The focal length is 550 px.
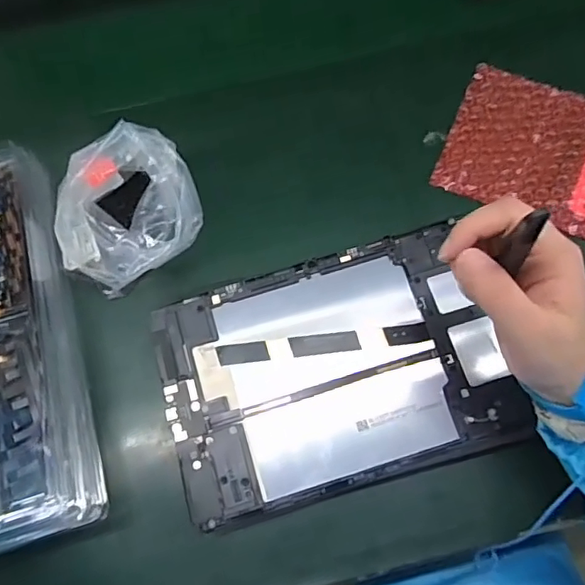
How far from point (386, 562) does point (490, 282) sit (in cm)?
20.6

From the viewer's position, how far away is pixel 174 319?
0.38m

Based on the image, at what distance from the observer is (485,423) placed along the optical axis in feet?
1.16

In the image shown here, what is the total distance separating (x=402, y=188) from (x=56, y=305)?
276 mm

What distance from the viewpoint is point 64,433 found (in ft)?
1.16

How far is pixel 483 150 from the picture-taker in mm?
440

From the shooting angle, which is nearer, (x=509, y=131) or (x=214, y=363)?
(x=214, y=363)

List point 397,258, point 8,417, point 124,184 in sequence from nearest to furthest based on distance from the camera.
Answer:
point 8,417 < point 397,258 < point 124,184

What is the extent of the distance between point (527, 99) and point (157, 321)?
0.34 meters

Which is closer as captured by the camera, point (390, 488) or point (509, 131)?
point (390, 488)

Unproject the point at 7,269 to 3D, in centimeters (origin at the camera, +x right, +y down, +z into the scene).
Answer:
(-19.8, -1.6, 38.3)

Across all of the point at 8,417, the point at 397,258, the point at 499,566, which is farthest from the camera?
the point at 499,566

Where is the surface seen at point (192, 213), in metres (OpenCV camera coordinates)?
(-0.070, -0.056, 0.388)

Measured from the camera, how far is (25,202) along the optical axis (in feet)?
1.32

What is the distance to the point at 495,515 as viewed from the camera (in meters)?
0.35

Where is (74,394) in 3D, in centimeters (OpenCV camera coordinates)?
(-14.6, 6.8, 37.0)

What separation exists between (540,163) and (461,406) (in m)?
0.21

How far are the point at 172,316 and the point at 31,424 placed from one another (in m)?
0.11

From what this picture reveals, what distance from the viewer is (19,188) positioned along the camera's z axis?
0.41 meters

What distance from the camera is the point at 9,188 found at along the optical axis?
40.9 cm

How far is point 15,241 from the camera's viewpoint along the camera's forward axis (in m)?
0.39

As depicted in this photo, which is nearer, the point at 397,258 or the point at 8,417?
the point at 8,417

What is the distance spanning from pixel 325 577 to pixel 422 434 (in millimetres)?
110
